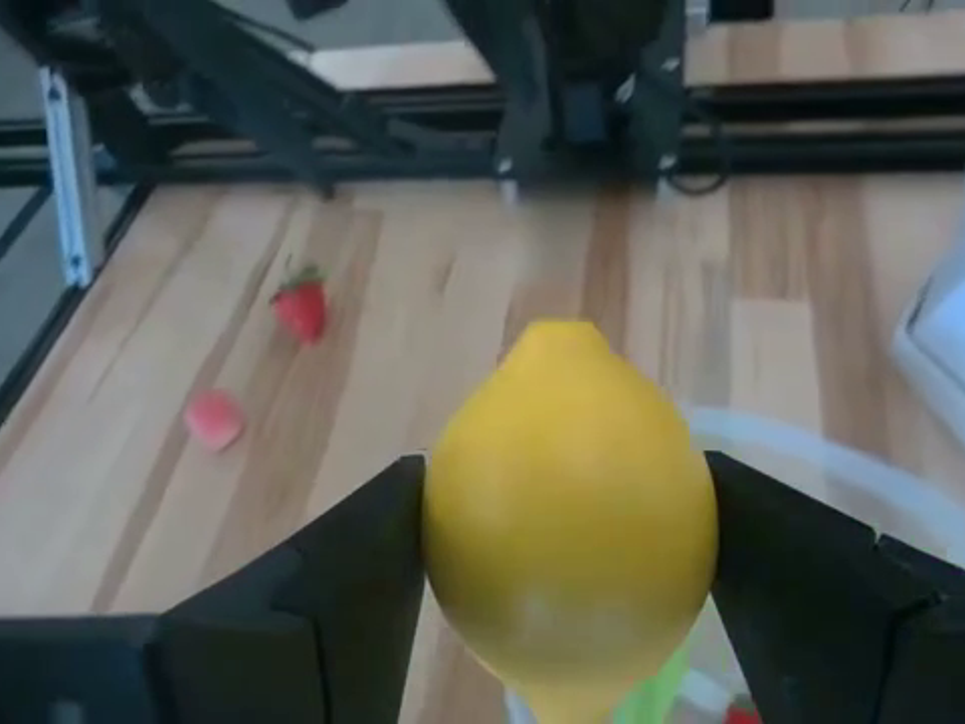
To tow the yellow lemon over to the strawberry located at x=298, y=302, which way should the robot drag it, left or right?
Left.
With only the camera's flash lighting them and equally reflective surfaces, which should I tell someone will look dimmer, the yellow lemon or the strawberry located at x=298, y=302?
The strawberry.
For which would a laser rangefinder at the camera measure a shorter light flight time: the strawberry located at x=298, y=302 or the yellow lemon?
The yellow lemon.
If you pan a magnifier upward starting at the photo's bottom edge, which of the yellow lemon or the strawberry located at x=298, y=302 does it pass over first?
The yellow lemon.
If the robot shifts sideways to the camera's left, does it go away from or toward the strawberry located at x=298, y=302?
Toward.
